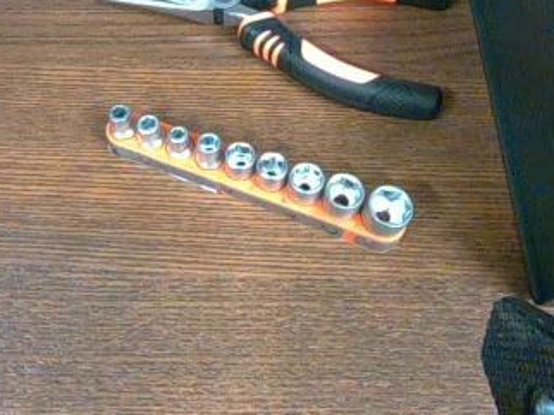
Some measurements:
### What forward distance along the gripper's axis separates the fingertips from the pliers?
0.190 m

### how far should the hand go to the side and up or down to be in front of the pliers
0.003 m to the right, then 0.012 m up

